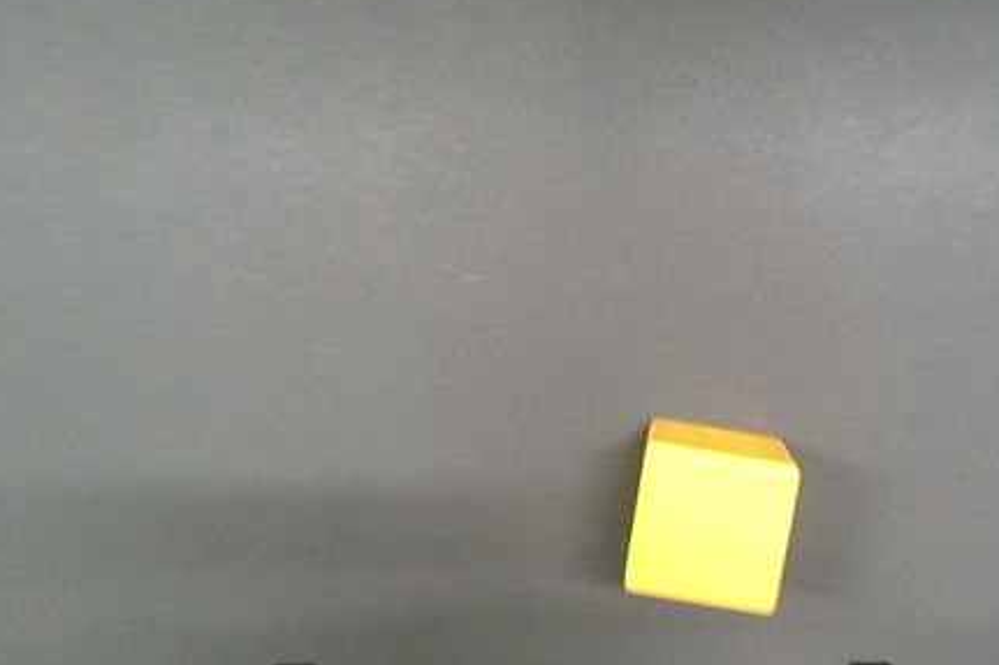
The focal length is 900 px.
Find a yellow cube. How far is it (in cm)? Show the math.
Location: (712, 517)
Opposite edges: (633, 503), (792, 530)
Apparent size = sqrt((792 - 633)**2 + (530 - 503)**2) = 161 px
Actual size ~ 5.0 cm
Depth = focal length * actual size / apparent size = 900 * 5.0 / 161 = 28.0 cm
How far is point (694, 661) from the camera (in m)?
0.339
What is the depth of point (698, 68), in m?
0.322
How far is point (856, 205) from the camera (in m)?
0.324
